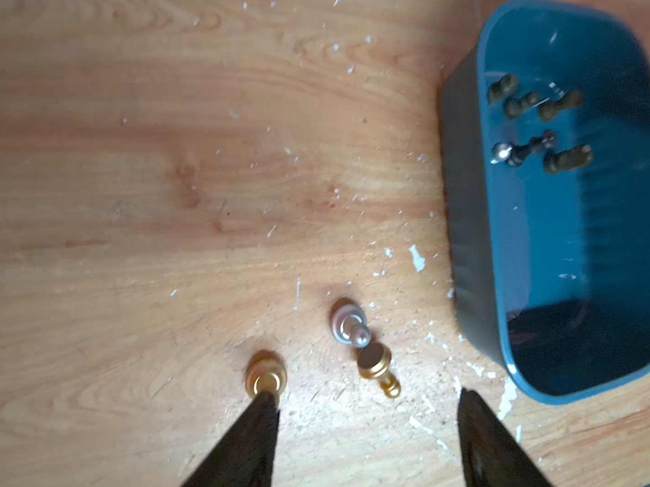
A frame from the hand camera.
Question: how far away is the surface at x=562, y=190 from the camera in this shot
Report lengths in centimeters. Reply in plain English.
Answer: From the viewpoint of this photo, the surface at x=562, y=190 is 26 centimetres away.

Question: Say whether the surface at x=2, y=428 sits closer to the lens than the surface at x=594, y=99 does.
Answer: Yes

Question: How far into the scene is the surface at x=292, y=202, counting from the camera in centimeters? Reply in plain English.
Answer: The surface at x=292, y=202 sits 22 centimetres from the camera.

